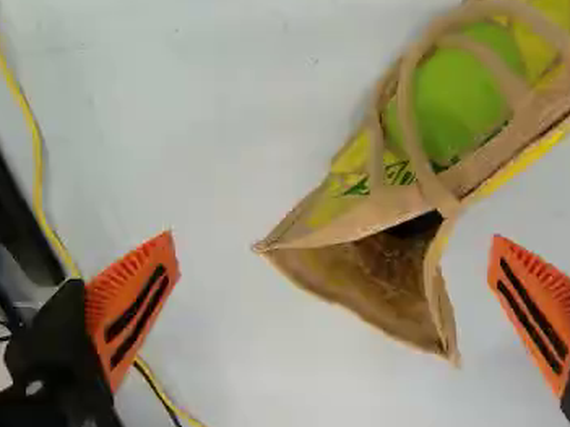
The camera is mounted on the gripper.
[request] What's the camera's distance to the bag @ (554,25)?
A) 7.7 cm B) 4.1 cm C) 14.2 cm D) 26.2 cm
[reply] D
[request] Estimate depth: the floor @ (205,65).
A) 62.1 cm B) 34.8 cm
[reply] A
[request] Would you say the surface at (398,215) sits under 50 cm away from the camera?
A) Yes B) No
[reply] A
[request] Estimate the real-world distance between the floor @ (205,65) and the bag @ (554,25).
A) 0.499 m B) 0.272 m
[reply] A
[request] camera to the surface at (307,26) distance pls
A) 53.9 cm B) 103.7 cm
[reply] A
